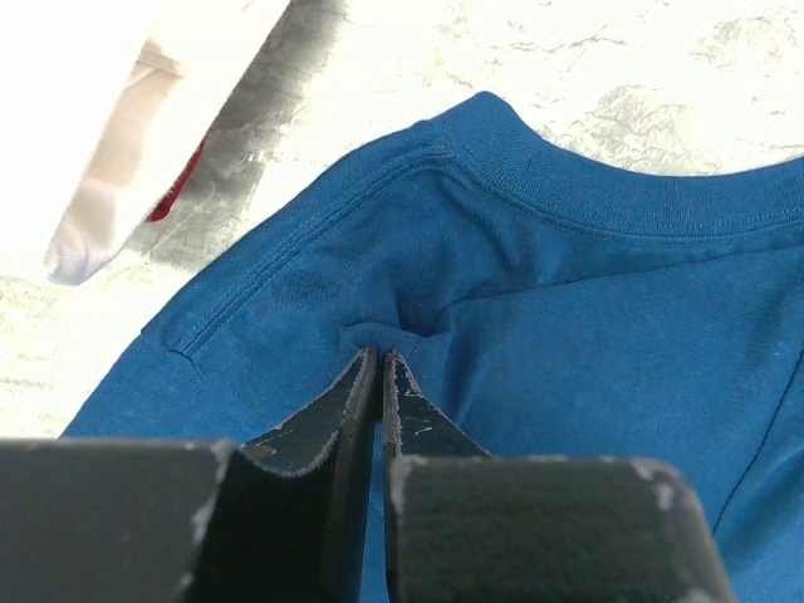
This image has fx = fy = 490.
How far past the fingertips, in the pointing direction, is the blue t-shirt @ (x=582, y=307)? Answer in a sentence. Along the tool axis, the blue t-shirt sits beyond the tool tip by 35 millimeters.
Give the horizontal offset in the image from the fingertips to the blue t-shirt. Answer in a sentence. Relative to the jaws, the side-to-side position of the blue t-shirt is 73 millimeters to the right.
